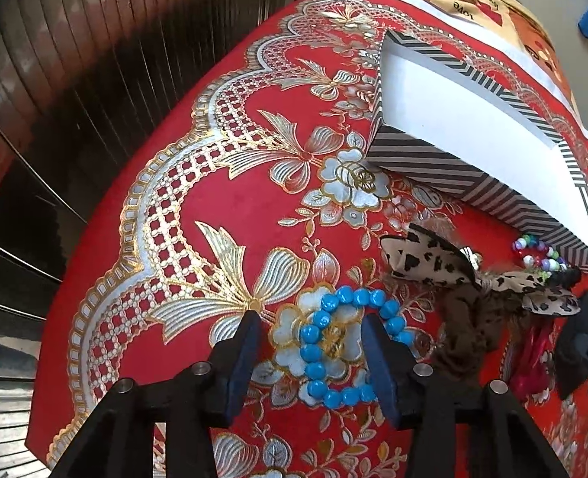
How much distance lies between the spot at pixel (496, 294) and the leopard bow at (443, 263), point to point in millimetres?
Answer: 51 millimetres
I need to know which of the leopard bow at (443, 263) and the striped box at (465, 116) is farther from the camera.
Answer: The striped box
Which one is more in the foreground, the spot at pixel (147, 331) or the red gold-patterned tablecloth at (184, 215)?
Answer: The spot at pixel (147, 331)
Give the depth of the spot at pixel (493, 132) relative to the camera. Measure in millimetres.
Answer: 229 millimetres
Any idea how far the red gold-patterned tablecloth at (184, 215) is from the spot at pixel (441, 204) in millimetres?
Answer: 174 millimetres
Give the depth of the spot at pixel (441, 204) relative to the camera. Measure in millimetres.
Answer: 173 millimetres
Need to know if the spot at pixel (448, 89) is further from the camera than the spot at pixel (496, 294).
Answer: Yes
